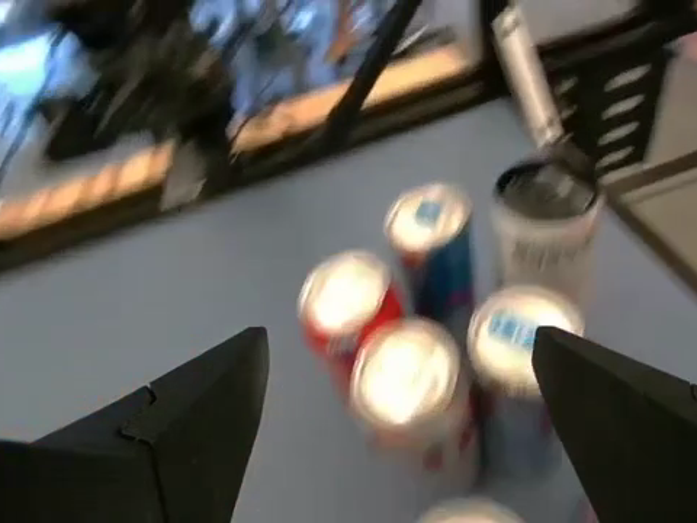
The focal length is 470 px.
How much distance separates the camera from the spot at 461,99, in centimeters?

59.1

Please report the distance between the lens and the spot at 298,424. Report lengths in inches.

15.0

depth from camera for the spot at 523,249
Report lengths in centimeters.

26.8

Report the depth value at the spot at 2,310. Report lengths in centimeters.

58.1

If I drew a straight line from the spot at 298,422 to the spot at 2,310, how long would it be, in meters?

0.440

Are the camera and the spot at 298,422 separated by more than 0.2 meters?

Yes.

